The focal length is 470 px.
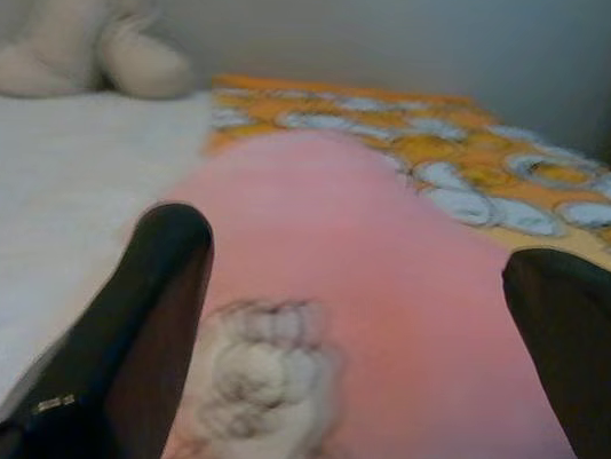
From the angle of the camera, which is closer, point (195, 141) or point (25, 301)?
point (25, 301)

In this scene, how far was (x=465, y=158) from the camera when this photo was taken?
3.033ft

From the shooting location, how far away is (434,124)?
1.162 m

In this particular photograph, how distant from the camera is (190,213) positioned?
99 millimetres

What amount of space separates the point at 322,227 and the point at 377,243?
0.032m

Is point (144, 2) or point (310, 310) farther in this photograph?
point (144, 2)

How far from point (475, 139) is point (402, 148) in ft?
0.748

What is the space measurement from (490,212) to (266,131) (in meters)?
0.478

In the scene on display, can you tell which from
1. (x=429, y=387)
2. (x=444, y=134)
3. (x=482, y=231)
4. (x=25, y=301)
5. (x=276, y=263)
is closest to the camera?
(x=429, y=387)

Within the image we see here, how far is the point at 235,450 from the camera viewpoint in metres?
0.191

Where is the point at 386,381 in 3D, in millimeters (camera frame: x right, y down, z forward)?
(33, 62, 192)

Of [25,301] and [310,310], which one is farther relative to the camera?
[25,301]

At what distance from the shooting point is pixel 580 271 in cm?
8.1

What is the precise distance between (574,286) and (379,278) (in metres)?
0.145

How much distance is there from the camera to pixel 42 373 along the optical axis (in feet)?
0.199

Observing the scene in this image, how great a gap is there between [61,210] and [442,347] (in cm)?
55.9

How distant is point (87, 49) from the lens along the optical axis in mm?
1127

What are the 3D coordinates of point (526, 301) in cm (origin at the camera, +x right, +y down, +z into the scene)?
(4.5, 1.5, 9.5)

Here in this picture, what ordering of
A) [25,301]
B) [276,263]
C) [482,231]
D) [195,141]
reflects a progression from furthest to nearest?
[195,141] > [482,231] > [25,301] > [276,263]

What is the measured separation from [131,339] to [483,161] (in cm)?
93.6

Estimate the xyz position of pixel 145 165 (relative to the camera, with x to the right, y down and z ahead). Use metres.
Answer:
(-0.256, -0.103, 0.766)

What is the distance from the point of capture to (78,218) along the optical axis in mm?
595

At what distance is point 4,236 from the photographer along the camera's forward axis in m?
0.542
